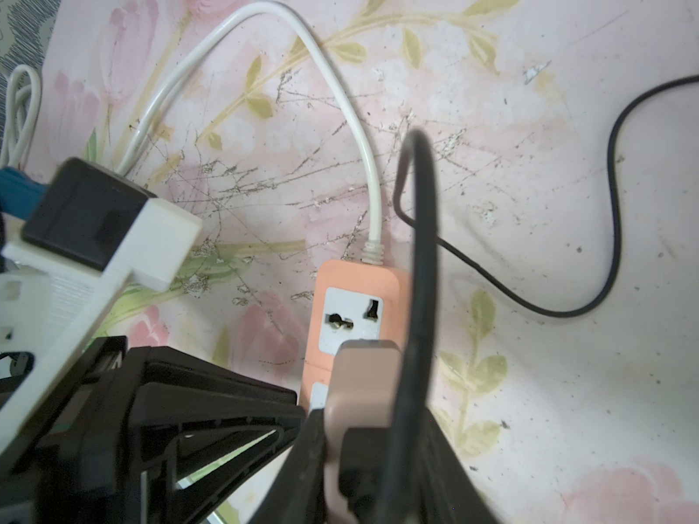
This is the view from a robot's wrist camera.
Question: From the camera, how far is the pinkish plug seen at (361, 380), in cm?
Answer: 8.6

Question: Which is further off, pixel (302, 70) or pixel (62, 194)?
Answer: pixel (302, 70)

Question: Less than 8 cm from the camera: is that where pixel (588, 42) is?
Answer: No

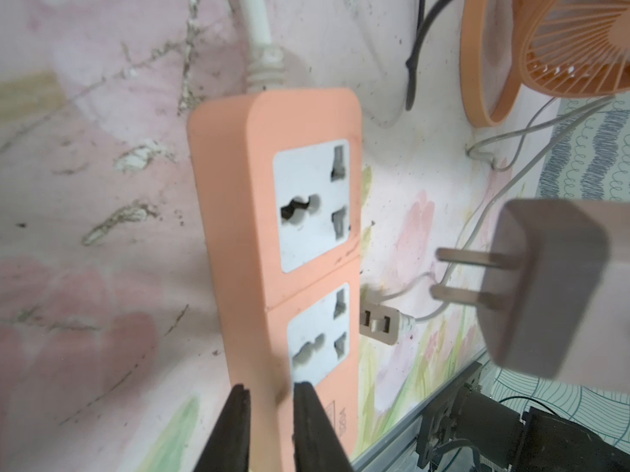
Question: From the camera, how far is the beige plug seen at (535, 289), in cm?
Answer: 7.6

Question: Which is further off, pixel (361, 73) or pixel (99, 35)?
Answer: pixel (361, 73)

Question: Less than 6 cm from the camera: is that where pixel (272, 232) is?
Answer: No

